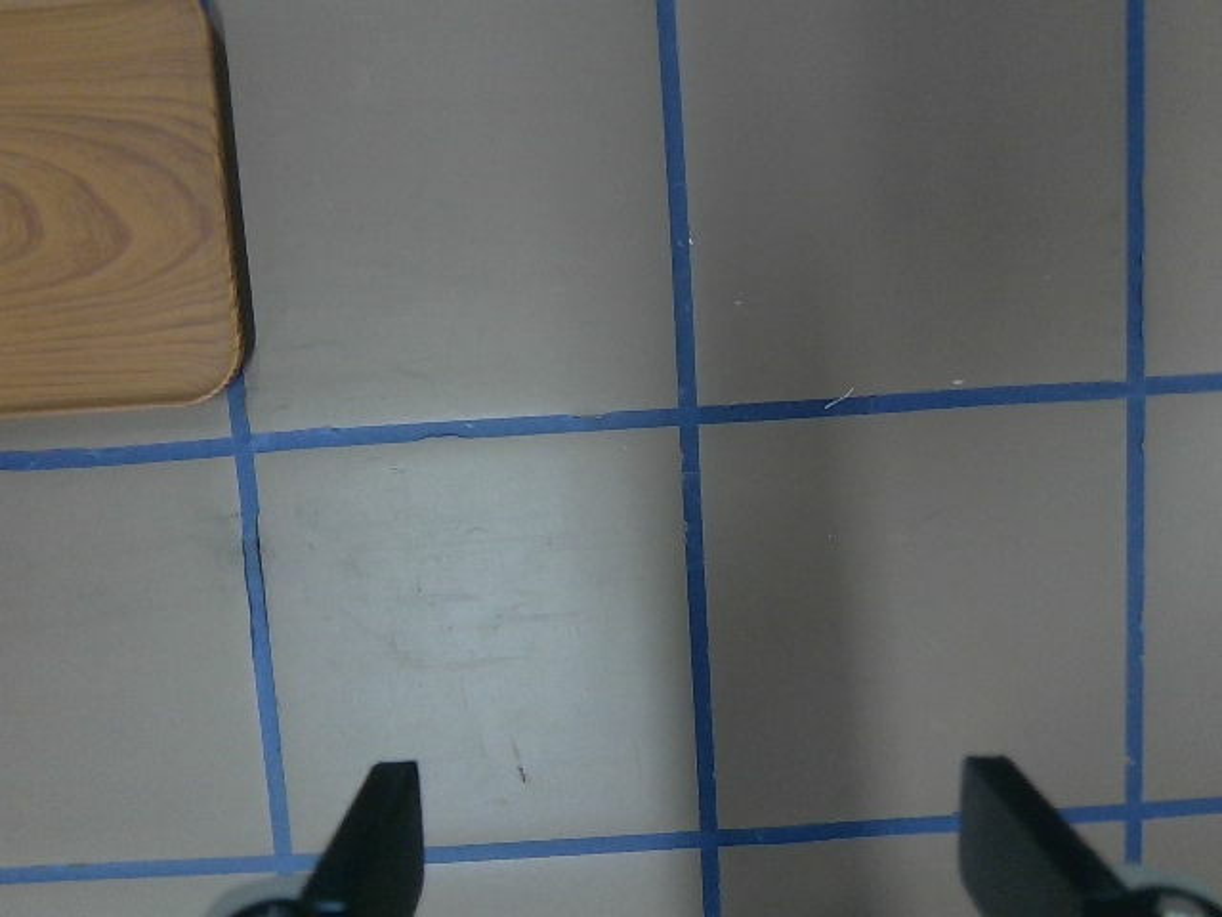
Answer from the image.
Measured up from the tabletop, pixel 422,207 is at 0.0 centimeters.
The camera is 47.7 centimeters above the tabletop.
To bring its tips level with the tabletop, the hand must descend 32.3 centimeters.
